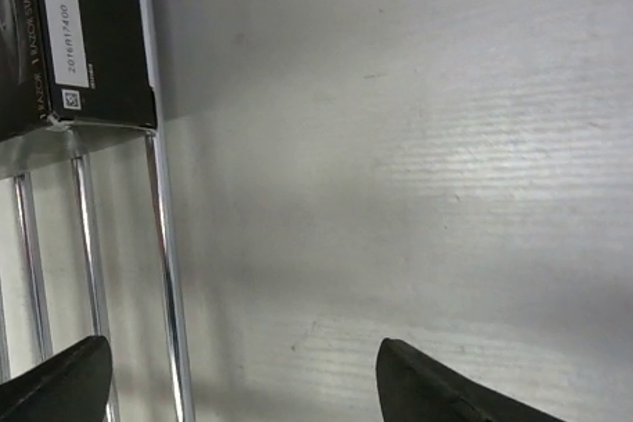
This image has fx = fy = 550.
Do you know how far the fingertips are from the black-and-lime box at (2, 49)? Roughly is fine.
~15 cm
